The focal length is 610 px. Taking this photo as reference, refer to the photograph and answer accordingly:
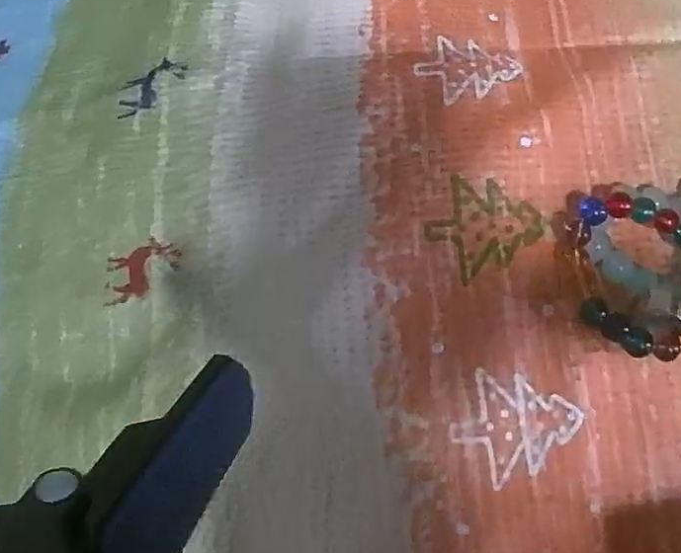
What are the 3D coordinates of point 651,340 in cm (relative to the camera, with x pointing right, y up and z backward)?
(9.8, -2.3, -17.7)

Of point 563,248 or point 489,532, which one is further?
point 563,248

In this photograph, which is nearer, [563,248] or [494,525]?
[494,525]

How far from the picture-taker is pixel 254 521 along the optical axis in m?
0.19

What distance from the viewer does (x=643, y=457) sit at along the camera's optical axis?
6.73 inches

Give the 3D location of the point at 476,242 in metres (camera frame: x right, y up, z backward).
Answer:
(0.046, 0.011, -0.202)

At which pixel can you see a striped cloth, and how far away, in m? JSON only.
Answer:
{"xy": [386, 36], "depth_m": 0.235}

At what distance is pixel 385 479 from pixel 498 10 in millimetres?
187

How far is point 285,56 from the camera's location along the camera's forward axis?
24.3 centimetres

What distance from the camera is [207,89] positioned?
0.25m

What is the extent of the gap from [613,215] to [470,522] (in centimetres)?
11.3

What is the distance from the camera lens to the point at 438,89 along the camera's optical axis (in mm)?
223

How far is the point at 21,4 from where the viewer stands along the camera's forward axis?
311 mm

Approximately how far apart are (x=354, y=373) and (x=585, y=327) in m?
0.08

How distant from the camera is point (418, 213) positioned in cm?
21.0

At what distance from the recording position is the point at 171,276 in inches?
9.04

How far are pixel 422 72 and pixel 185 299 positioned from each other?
0.13m

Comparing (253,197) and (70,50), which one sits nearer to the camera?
(253,197)
